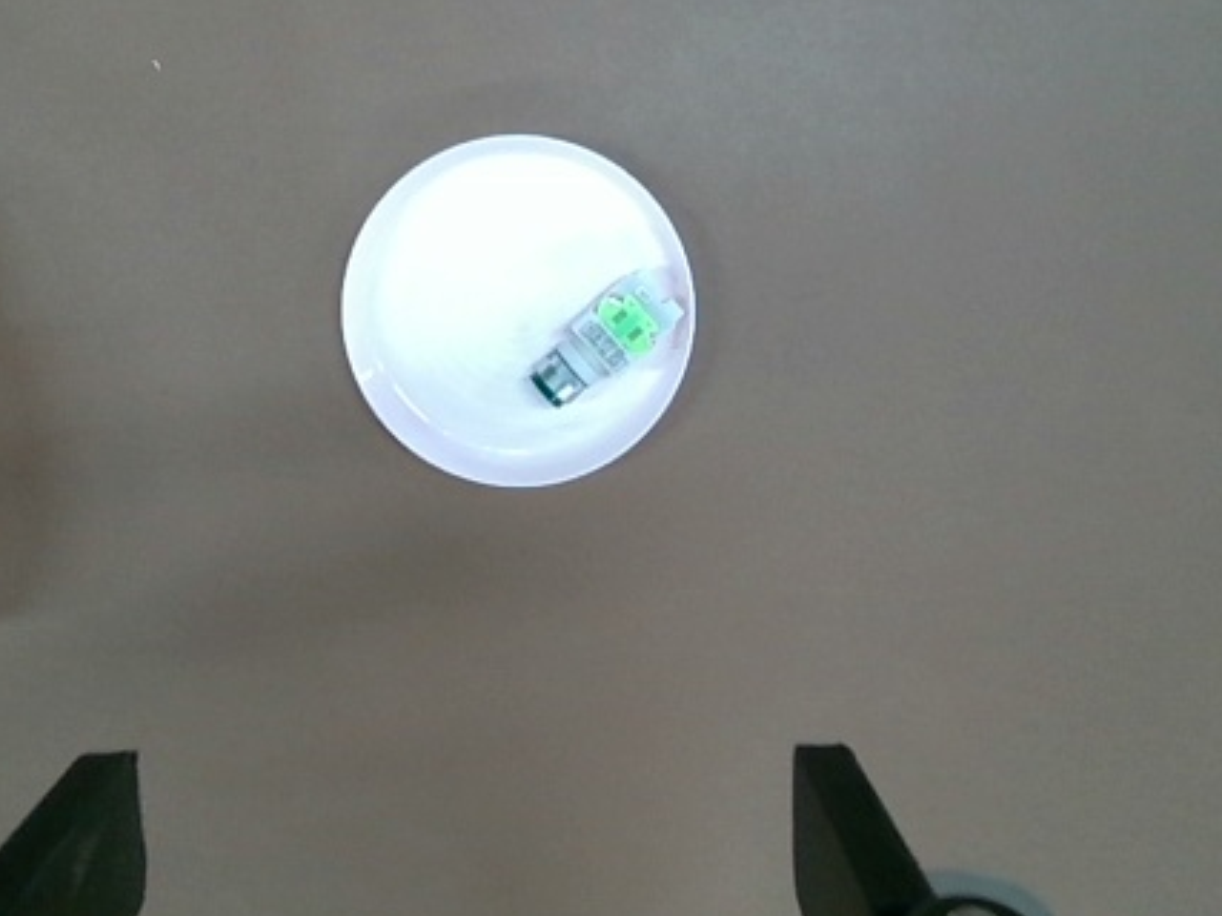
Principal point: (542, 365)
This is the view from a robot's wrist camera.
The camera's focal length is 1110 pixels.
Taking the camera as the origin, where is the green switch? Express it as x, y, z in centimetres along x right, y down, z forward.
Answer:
3.4, -1.3, 57.0
